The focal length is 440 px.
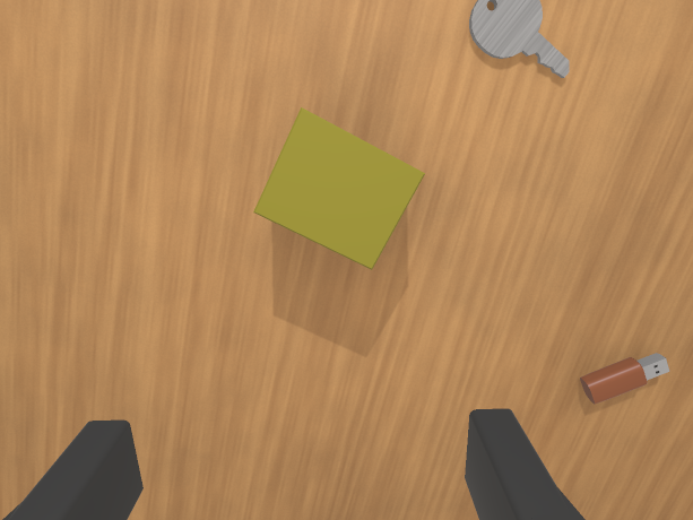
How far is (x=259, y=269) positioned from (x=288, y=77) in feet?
0.277

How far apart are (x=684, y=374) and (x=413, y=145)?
18.3cm

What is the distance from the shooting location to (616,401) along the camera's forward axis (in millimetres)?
229

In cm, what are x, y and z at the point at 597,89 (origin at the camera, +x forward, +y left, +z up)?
(18.5, -10.5, 7.1)

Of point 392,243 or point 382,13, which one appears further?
point 392,243

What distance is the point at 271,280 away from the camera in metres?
0.207

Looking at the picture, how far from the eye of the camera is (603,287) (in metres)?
0.211

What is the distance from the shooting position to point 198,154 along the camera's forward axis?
0.190 metres

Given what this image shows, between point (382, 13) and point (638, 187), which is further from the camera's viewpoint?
point (638, 187)

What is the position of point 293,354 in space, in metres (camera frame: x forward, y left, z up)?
(0.218, 0.026, -0.047)

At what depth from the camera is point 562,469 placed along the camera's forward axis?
241 millimetres

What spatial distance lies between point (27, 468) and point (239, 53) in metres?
0.239

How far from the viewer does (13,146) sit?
0.188 meters

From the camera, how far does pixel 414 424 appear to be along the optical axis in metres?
0.231

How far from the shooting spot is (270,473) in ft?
0.783

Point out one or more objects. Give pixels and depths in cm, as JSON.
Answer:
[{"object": "block", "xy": [337, 190], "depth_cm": 15.1}, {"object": "plug", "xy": [622, 377], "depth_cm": 21.3}, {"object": "key", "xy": [513, 28], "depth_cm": 17.5}]

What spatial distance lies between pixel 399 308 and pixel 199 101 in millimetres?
127

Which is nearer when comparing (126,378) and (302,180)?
(302,180)
